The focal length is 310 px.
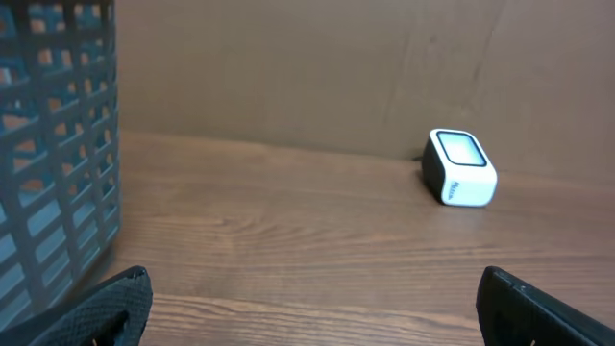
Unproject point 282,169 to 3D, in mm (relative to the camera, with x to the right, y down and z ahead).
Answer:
(-46, -7, 544)

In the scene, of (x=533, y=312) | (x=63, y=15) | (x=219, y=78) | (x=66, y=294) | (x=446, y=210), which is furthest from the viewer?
(x=219, y=78)

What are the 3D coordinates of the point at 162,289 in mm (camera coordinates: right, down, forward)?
(-141, 113, 300)

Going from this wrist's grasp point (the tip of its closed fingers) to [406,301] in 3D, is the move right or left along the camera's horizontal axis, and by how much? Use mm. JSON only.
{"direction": "right", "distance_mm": 104}

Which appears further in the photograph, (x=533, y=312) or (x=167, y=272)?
(x=167, y=272)

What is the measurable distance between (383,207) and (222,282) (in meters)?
0.27

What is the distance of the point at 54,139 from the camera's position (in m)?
0.20

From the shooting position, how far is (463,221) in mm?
470

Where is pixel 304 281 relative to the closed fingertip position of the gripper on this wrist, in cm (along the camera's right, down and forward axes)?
(-0.4, 8.1, 23.8)

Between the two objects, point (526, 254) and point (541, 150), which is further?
point (541, 150)

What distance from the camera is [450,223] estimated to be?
0.46 m

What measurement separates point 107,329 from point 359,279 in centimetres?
30.2

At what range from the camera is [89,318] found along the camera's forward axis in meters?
0.07

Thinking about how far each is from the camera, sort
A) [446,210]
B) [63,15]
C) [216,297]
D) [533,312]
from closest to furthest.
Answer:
[533,312], [63,15], [216,297], [446,210]

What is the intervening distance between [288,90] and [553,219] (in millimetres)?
506

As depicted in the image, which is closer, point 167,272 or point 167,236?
point 167,272

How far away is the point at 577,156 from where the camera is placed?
2.139 feet

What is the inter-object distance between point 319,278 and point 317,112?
0.36 metres

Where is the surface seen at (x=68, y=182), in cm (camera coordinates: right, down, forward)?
(-16.7, 0.6, 21.5)

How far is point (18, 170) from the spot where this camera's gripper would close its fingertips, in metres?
0.18

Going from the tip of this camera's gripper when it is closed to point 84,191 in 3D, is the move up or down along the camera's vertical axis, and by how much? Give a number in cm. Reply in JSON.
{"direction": "up", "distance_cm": 2.0}

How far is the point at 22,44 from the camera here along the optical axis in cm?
16.5

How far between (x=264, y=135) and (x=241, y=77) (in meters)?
0.12

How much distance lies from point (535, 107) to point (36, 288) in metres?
0.77

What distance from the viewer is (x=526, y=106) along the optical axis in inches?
23.69

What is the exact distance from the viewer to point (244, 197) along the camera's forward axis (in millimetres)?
456

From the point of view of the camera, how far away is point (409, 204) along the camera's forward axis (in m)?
0.50
